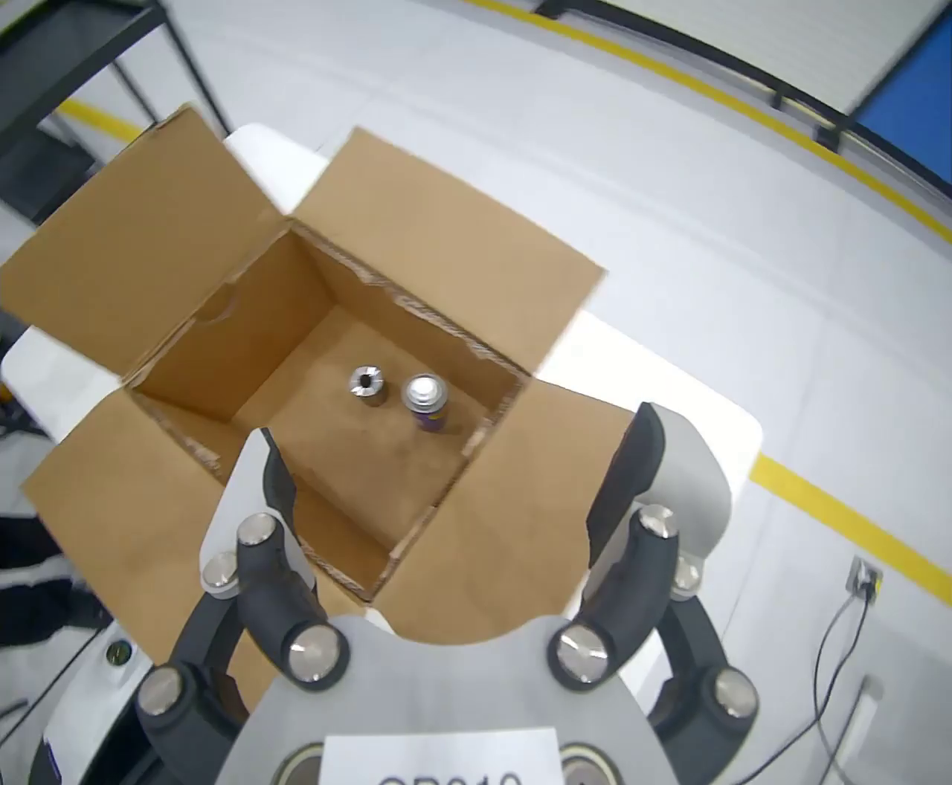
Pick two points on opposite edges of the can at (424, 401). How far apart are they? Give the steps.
Physical size ≈ 4.6 cm
Endpoints: (402, 399), (446, 403)
Size in pixels = √((446 − 402)² + (403 − 399)²) = 44 px
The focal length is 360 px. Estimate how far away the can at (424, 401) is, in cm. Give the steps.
Depth = focal length × physical size / size in pixels = 360 × 4.6 / 44 = 37.6 cm
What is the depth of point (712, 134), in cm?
148.2
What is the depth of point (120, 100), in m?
1.493
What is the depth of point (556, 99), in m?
1.537
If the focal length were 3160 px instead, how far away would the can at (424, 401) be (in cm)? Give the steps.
Depth = focal length × physical size / size in pixels = 3160 × 4.6 / 44 = 330.4 cm
